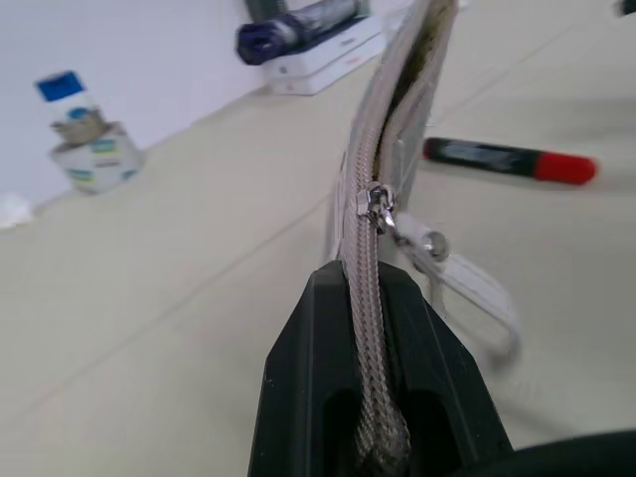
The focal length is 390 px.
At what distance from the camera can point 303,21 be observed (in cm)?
55.2

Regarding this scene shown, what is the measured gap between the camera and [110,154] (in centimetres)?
50.0

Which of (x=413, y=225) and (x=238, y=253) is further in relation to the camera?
(x=238, y=253)

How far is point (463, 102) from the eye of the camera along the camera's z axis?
38.9 cm

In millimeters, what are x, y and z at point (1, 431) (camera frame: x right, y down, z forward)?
(-184, 112, 225)

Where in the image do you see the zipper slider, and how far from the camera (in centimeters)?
(376, 204), 8.1 centimeters

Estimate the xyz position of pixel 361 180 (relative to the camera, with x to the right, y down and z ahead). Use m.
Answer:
(0.009, -0.013, 0.085)

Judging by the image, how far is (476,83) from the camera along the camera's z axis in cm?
41.6

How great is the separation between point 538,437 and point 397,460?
0.368ft

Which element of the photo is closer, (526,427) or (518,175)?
(526,427)

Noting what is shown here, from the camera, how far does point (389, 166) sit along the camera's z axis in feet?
0.30

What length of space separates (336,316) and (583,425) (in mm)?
129

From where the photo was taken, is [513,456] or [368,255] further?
[368,255]

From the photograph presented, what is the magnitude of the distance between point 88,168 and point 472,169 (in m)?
0.46

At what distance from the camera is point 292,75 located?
553 mm

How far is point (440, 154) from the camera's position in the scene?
313mm

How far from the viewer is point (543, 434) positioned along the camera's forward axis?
14.0cm

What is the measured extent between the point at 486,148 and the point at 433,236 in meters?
0.23
